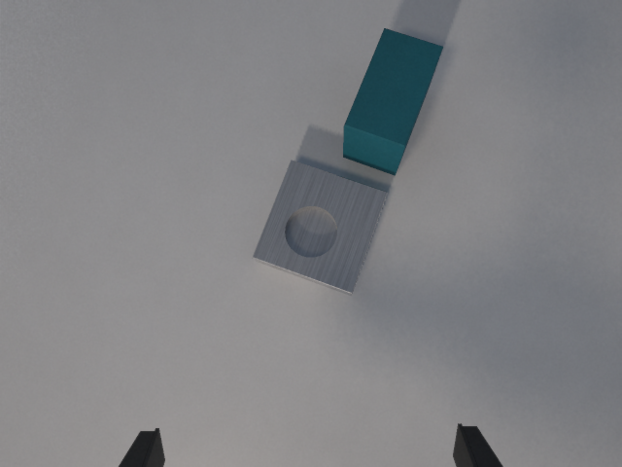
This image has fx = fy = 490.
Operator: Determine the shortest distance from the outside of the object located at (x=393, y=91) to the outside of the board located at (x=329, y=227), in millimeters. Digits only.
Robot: 15
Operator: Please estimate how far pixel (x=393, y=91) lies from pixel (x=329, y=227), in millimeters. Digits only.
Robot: 83
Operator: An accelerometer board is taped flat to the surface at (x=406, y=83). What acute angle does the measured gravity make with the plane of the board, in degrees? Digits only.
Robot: 90
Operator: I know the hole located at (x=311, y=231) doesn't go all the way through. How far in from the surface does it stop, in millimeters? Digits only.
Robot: 8
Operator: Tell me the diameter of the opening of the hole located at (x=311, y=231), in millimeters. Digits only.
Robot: 30
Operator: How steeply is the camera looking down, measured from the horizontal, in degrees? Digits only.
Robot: 77
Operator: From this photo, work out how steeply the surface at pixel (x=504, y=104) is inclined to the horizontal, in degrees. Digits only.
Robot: 0
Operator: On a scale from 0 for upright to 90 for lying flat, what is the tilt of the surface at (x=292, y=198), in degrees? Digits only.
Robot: 90
